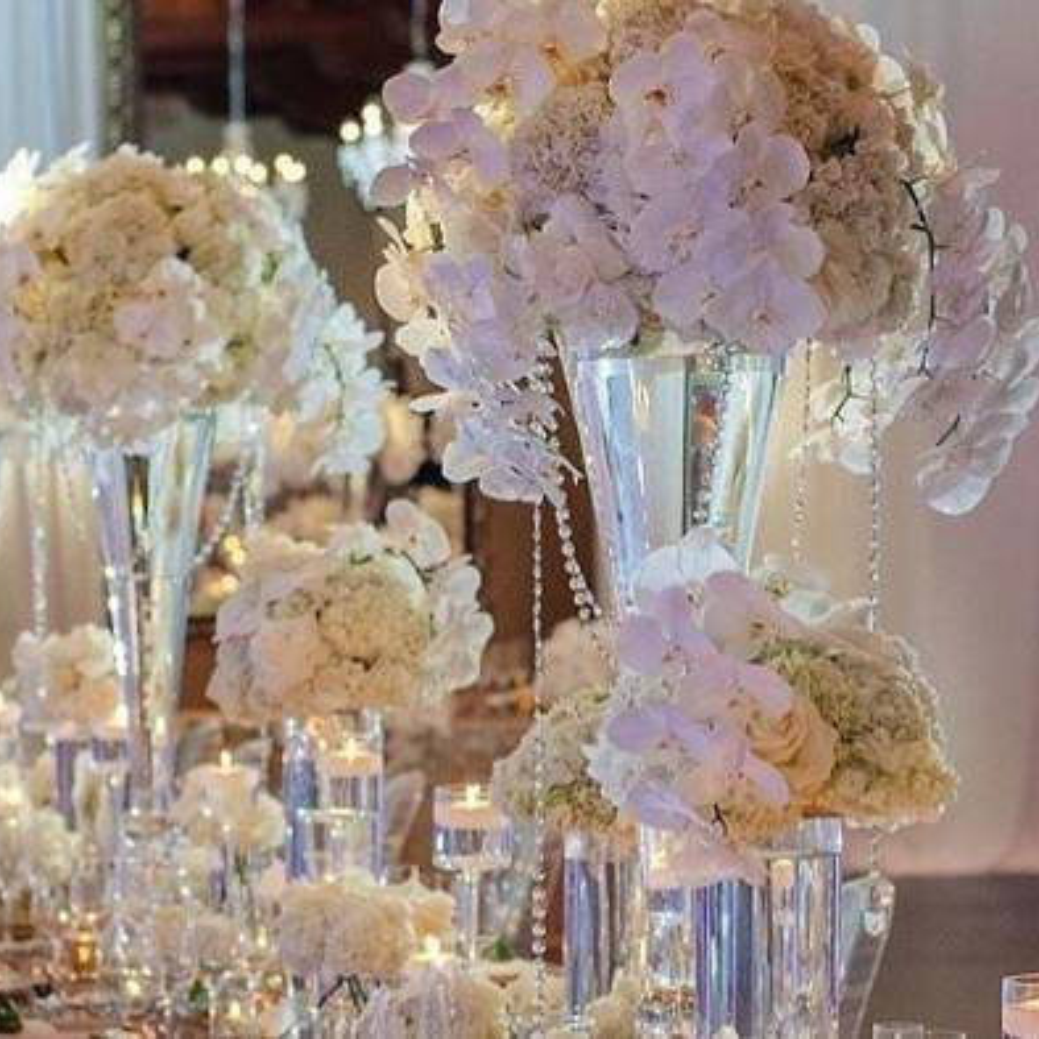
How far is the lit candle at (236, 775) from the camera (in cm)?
426.2
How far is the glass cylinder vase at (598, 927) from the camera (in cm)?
286.5
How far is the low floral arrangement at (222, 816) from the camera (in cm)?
425.8
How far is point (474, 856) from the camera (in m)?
3.398
